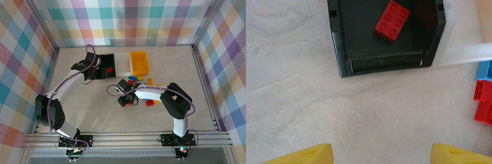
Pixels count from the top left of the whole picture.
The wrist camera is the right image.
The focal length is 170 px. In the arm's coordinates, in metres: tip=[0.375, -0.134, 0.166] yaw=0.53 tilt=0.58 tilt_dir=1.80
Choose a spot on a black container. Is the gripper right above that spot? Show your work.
Black container: at (342, 50)
Going straight down, the gripper lands at: (361, 123)
Offset right in the picture ≈ -0.025 m
Offset up in the picture ≈ 0.084 m
Picture right, in the arm's axes = (cos(yaw), sin(yaw)) = (cos(0.53), sin(0.53)) = (0.863, 0.506)
Picture up, in the arm's axes = (-sin(yaw), cos(yaw)) = (-0.506, 0.863)
Move = offset right × picture right + offset up × picture up = -0.025 × (0.863, 0.506) + 0.084 × (-0.506, 0.863) = (-0.064, 0.060) m
Goal = tip + move = (0.375, -0.134) + (-0.064, 0.060) = (0.311, -0.074) m
Distance to move = √((-0.064)² + 0.060²) = 0.088 m
Lined up (within 0.02 m)? 0.088 ≥ 0.02, so no
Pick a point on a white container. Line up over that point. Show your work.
White container: at (469, 50)
Going straight down, the gripper lands at: (361, 123)
Offset right in the picture ≈ 0.140 m
Offset up in the picture ≈ 0.096 m
Picture right, in the arm's axes = (cos(yaw), sin(yaw)) = (cos(0.53), sin(0.53)) = (0.863, 0.506)
Picture up, in the arm's axes = (-sin(yaw), cos(yaw)) = (-0.506, 0.863)
Move = offset right × picture right + offset up × picture up = 0.140 × (0.863, 0.506) + 0.096 × (-0.506, 0.863) = (0.072, 0.154) m
Goal = tip + move = (0.375, -0.134) + (0.072, 0.154) = (0.447, 0.020) m
Distance to move = √(0.072² + 0.154²) = 0.170 m
Lined up to begin with (within 0.02 m)? 0.170 ≥ 0.02, so no
